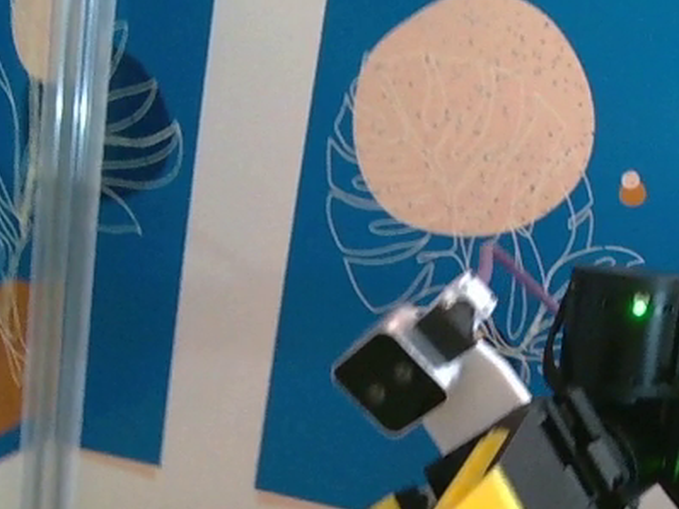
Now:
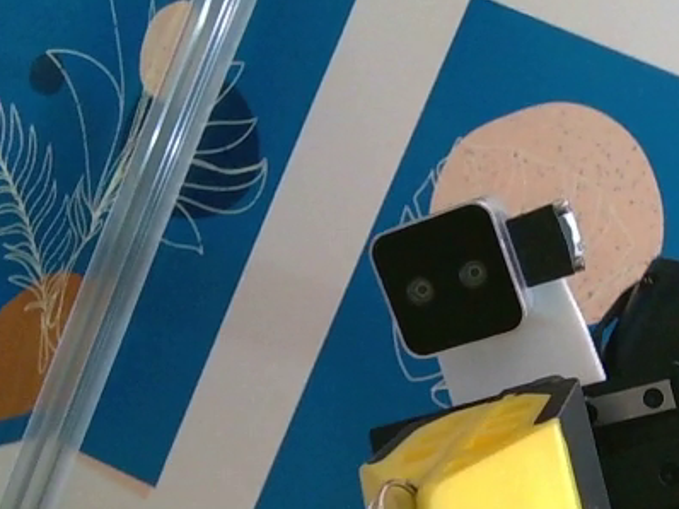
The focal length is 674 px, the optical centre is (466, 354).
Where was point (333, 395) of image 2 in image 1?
[304, 342]
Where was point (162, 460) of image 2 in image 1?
[159, 440]
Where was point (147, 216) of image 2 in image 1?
[75, 206]
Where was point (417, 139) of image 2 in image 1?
[323, 64]
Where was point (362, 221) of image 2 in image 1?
[289, 167]
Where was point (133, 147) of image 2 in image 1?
[39, 139]
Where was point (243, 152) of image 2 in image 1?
[152, 120]
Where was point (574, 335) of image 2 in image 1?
moved
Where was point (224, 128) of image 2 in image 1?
[126, 100]
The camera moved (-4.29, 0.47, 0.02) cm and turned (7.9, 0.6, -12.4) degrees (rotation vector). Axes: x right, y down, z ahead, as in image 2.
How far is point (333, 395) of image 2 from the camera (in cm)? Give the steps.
Match in image 1: (304, 342)
Lens distortion: small
Corrected for the turn = (304, 342) rotated by (-7.9, -0.6, 12.4) degrees = (292, 399)
Shift in x = 292 - 333 = -41 px
Pixels from centre = 292 - 466 = -174 px
Depth = (focal length * move right - pixels from centre * move ahead) / shift = (674 * (-4.29) - (-174) * 0.02) / (-41) = (-2891.46 - (-3.48)) / (-41) = -2887.98 / (-41) = 70.4 cm
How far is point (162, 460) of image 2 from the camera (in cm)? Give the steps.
Match in image 1: (159, 440)
Lens distortion: small
Corrected for the turn = (159, 440) rotated by (-7.9, -0.6, 12.4) degrees = (122, 465)
Shift in x = 122 - 162 = -40 px
Pixels from centre = 122 - 466 = -344 px
Depth = (focal length * move right - pixels from centre * move ahead) / shift = (674 * (-4.29) - (-344) * 0.02) / (-40) = (-2891.46 - (-6.88)) / (-40) = -2884.58 / (-40) = 72.1 cm
